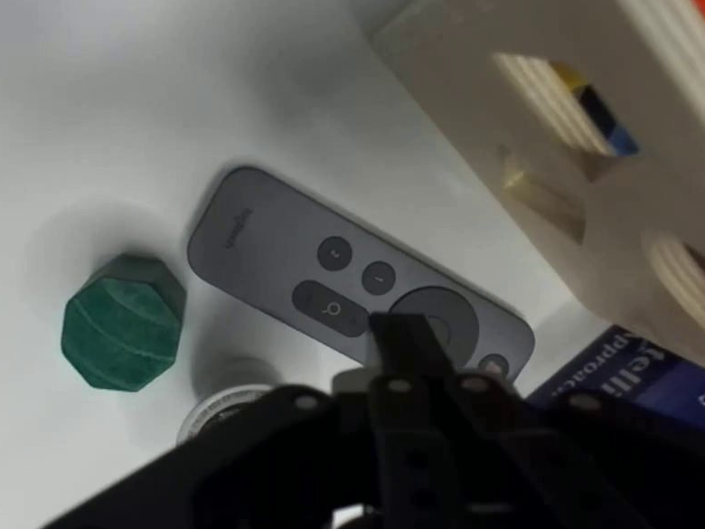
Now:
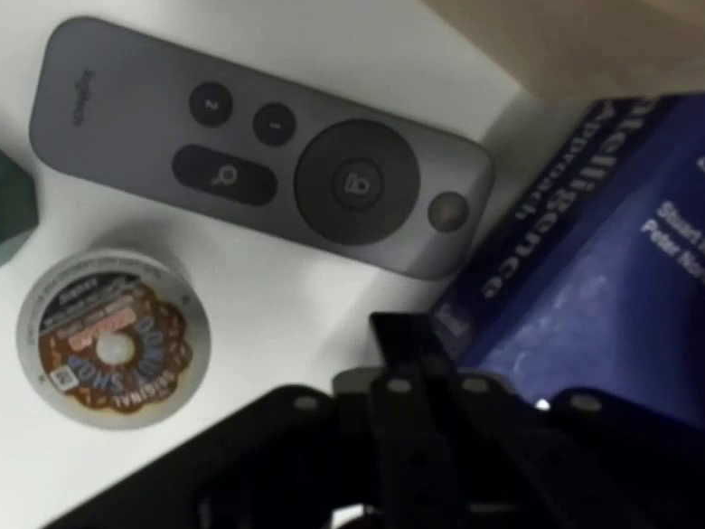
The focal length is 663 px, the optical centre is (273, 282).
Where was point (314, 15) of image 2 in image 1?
[430, 204]
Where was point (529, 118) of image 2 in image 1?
[572, 314]
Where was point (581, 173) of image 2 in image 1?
[611, 380]
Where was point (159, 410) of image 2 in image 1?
hidden
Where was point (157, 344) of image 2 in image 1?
hidden
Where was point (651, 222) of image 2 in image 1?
hidden
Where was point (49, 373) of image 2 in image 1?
hidden
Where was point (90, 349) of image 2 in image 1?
hidden
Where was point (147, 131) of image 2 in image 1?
[280, 264]
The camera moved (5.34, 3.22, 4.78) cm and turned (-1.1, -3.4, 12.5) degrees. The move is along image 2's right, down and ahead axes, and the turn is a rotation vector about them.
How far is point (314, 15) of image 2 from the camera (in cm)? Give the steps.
Match in image 1: (430, 204)
Lens distortion: small
With the camera's turn undone = (430, 204) rotated by (1.1, 3.4, -12.5) degrees = (450, 153)
Shift in y = 153 - 15 = 138 px
Pixels from centre = 153 - 282 = -129 px
Depth = (focal length * move down - pixels from centre * move ahead) / shift = (663 * 3.22 - (-129) * 4.78) / 138 = (2134.86 - (-616.62)) / 138 = 2751.48 / 138 = 19.9 cm
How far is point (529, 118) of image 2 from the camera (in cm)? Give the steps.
Match in image 1: (572, 314)
Lens distortion: small
With the camera's turn undone = (572, 314) rotated by (1.1, 3.4, -12.5) degrees = (619, 230)
Shift in y = 230 - 118 = 112 px
Pixels from centre = 230 - 282 = -52 px
Depth = (focal length * move down - pixels from centre * move ahead) / shift = (663 * 3.22 - (-52) * 4.78) / 112 = (2134.86 - (-248.56)) / 112 = 2383.42 / 112 = 21.3 cm
